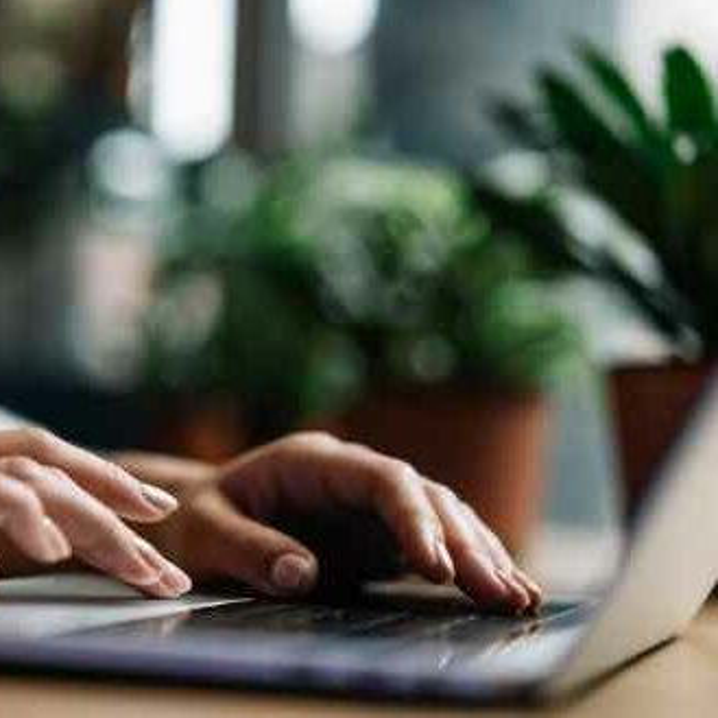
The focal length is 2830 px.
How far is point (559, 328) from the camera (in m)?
1.57
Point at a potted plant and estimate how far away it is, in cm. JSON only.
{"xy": [372, 328], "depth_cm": 157.2}
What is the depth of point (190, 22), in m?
2.21
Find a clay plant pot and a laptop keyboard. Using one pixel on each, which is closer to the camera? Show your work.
Clay plant pot: at (468, 448), depth ~ 148.3 cm
Laptop keyboard: at (365, 625), depth ~ 77.4 cm
Depths: 77.4 < 148.3
Answer: laptop keyboard
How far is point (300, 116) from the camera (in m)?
2.18
